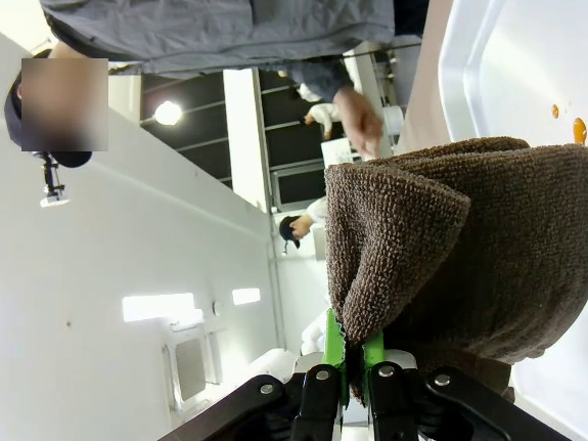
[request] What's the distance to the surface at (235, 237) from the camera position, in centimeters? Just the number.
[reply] 461.8
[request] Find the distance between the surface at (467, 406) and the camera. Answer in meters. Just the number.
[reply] 0.077
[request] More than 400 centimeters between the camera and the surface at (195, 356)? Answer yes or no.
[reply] no
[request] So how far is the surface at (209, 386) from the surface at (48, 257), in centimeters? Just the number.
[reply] 200.9
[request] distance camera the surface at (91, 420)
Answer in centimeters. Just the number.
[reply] 168.9
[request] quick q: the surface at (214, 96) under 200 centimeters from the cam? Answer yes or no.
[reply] no
